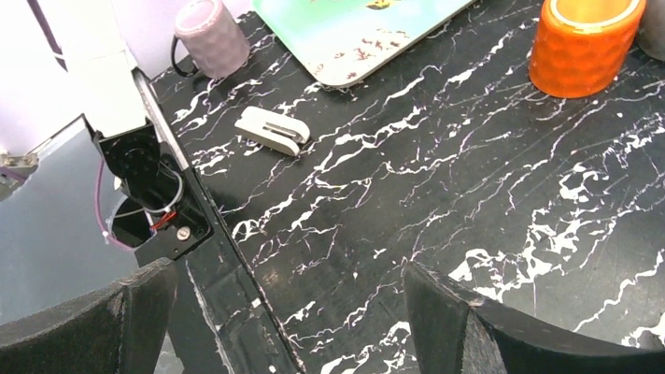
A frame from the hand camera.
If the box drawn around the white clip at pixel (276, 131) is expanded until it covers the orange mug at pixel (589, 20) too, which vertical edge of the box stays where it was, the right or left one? left
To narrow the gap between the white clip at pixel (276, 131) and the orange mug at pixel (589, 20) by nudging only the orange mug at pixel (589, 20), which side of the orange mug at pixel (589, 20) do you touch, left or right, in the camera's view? right
